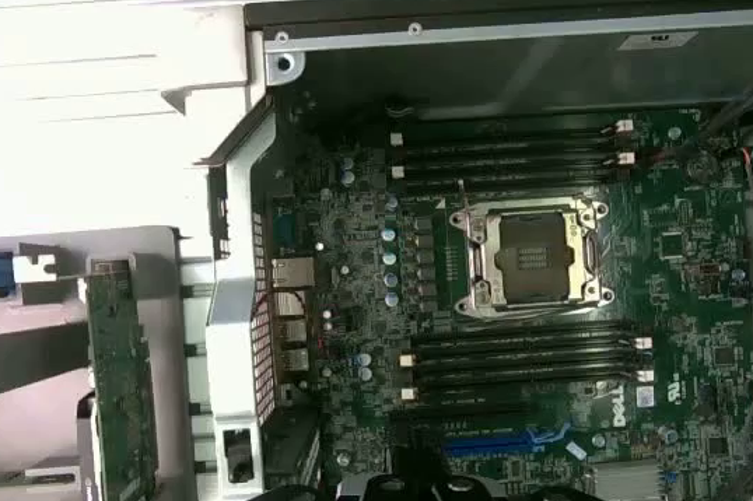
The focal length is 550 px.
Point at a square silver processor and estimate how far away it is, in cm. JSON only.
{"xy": [532, 245], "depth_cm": 35.4}
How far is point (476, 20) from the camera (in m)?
0.211
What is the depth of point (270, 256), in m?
0.327
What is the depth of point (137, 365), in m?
0.332
